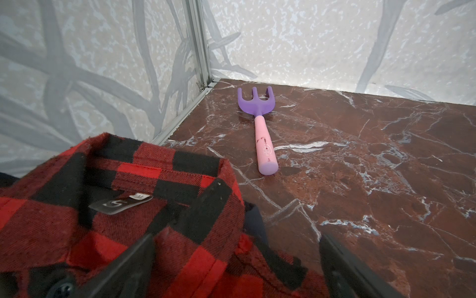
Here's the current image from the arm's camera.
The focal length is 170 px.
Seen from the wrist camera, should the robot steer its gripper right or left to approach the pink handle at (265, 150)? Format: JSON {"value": "right"}
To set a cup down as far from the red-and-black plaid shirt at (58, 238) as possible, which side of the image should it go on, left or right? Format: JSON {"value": "right"}
